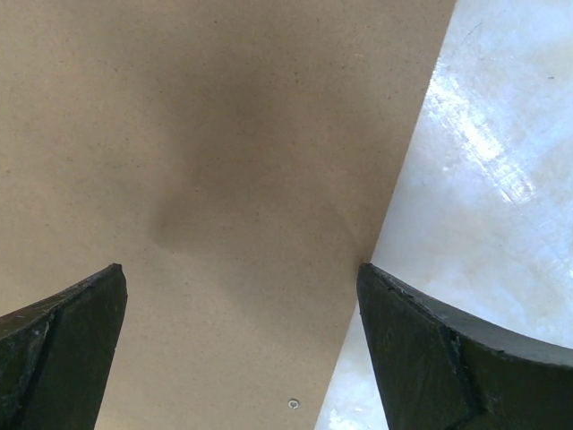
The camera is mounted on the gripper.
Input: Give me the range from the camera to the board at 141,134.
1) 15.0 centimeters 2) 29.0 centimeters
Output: 1) 15.0 centimeters
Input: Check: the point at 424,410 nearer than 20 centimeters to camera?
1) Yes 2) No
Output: 1) Yes
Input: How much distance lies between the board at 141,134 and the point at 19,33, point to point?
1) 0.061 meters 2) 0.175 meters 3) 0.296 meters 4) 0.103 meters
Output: 1) 0.061 meters
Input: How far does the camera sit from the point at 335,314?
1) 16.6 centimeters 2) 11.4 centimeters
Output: 1) 16.6 centimeters
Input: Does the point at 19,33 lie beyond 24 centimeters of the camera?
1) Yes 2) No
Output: 2) No
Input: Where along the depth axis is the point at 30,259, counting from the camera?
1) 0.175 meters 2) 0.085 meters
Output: 1) 0.175 meters
